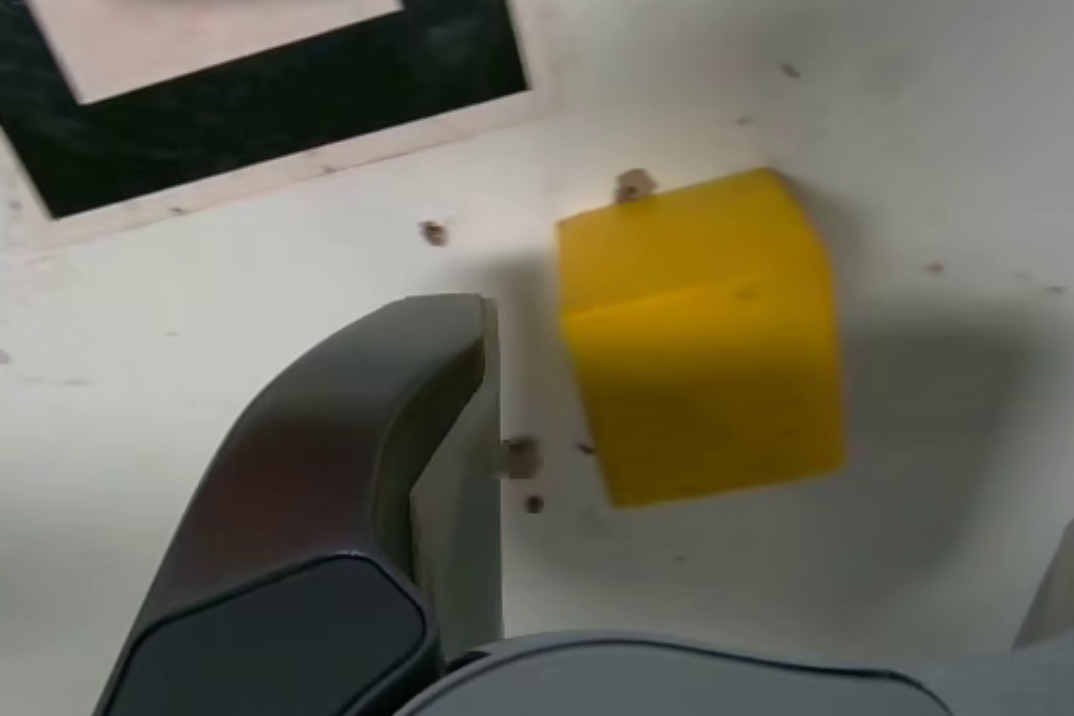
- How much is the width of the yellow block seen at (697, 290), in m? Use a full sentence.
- The true width of the yellow block seen at (697, 290) is 0.036 meters.
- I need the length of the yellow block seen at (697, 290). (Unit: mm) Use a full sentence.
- The physical length of the yellow block seen at (697, 290) comes to roughly 52 millimeters.
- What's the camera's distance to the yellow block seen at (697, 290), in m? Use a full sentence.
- Measured from the camera, the yellow block seen at (697, 290) is 0.115 meters away.
